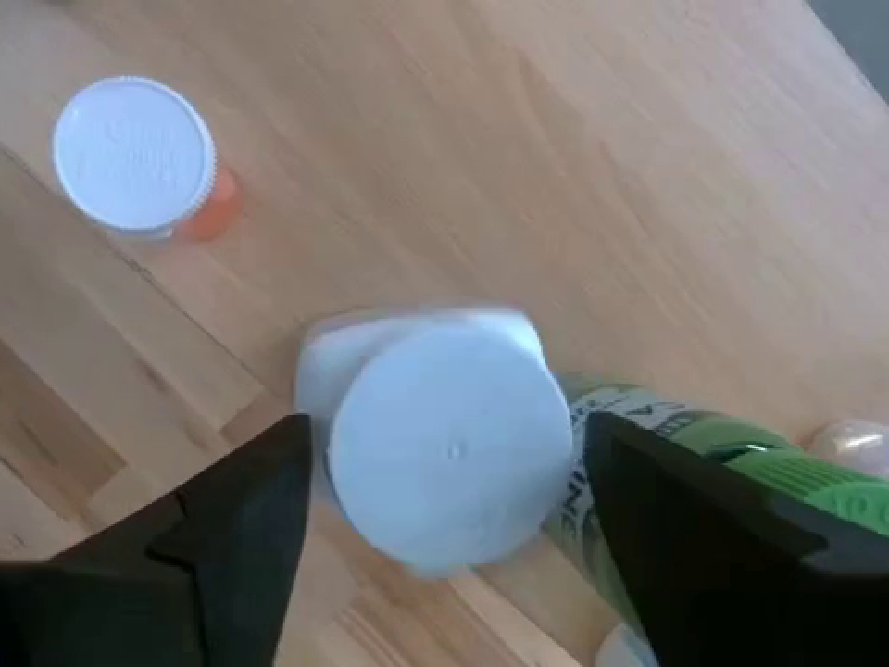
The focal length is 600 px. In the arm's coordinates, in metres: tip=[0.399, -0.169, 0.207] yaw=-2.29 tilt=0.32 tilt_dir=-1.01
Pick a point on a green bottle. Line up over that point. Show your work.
Green bottle: pixel (719, 436)
Spot straight below the gripper: (459, 435)
Gap right in the image ≈ 0.048 m
Gap up in the image ≈ 0.000 m
Image right, in the arm's axes = (cos(yaw), sin(yaw)) = (cos(-2.29), sin(-2.29)) = (-0.659, -0.752)
Image up, in the arm's axes = (-sin(yaw), cos(yaw)) = (0.752, -0.659)
Move = gap right × image right + gap up × image up = 0.048 × (-0.659, -0.752) + 0.000 × (0.752, -0.659) = (-0.032, -0.036) m
New position = tip + move = (0.399, -0.169) + (-0.032, -0.036) = (0.367, -0.205) m
Distance to move = √((-0.032)² + (-0.036)²) = 0.048 m
Already lined up (within 0.02 m)? 0.048 ≥ 0.02, so no
